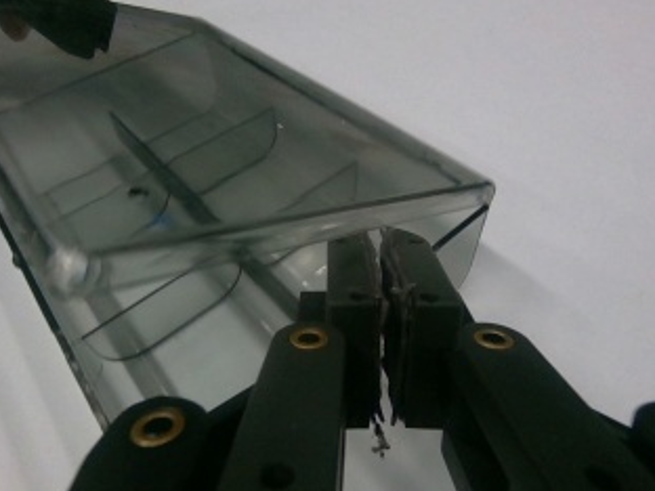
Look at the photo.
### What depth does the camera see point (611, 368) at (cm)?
15 cm

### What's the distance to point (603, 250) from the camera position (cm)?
18 cm

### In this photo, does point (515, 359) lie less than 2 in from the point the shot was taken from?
no

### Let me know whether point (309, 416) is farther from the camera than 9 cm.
no

